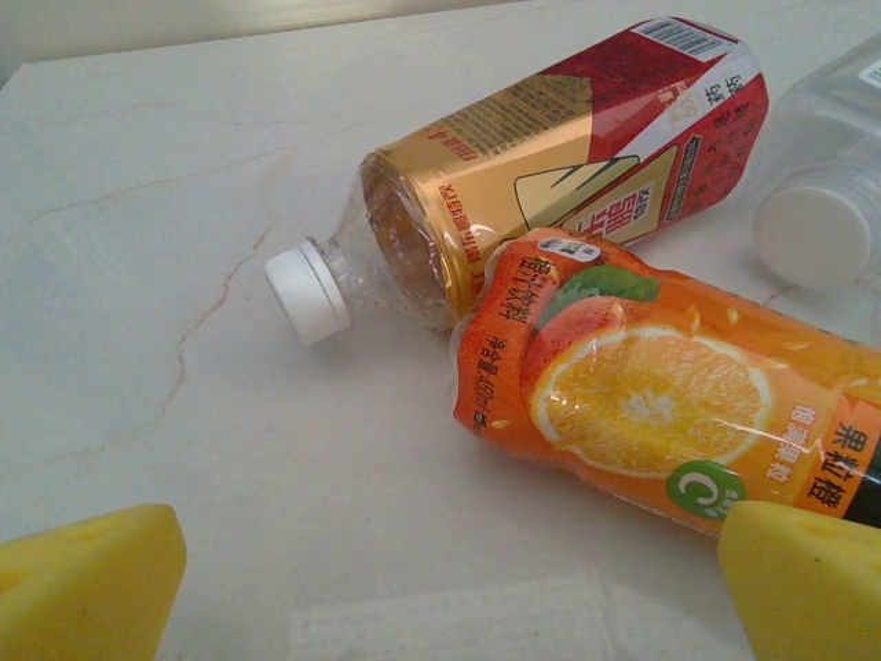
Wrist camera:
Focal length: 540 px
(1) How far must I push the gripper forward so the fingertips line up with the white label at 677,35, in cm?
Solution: 15.3
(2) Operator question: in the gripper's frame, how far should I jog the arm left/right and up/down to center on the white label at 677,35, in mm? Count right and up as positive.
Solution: +83, +84
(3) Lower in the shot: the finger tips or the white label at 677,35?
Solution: the finger tips
